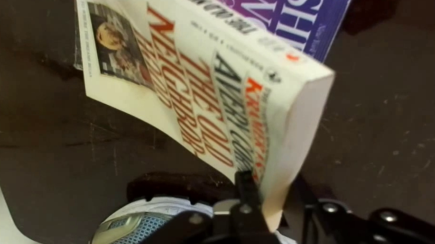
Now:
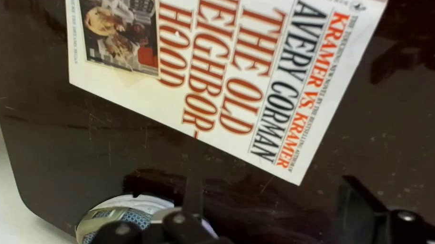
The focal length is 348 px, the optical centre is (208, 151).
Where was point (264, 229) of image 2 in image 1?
hidden
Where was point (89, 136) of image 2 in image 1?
[91, 147]
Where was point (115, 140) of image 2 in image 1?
[119, 147]
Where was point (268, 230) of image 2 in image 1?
hidden
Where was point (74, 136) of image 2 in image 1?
[74, 149]
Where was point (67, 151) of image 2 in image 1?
[66, 167]
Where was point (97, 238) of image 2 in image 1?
on the gripper
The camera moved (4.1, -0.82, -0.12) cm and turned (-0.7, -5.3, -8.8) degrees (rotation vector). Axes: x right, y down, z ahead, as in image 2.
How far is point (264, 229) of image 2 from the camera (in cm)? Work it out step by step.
Match in image 1: hidden, so can't triangulate
Depth ≈ 32.8 cm
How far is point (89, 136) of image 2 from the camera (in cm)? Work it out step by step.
Match in image 1: (91, 147)
Lens distortion: small
Without the rotation = (91, 147) rotated by (0.7, 5.3, 8.8) degrees = (128, 128)
Shift in x = 128 - 89 = 39 px
Pixels from centre = 128 - 208 = -80 px
Depth = (focal length * move right - pixels from centre * move ahead) / shift = (348 * 4.1 - (-80) * (-0.12)) / 39 = (1426.8 - 9.6) / 39 = 1417.2 / 39 = 36.3 cm
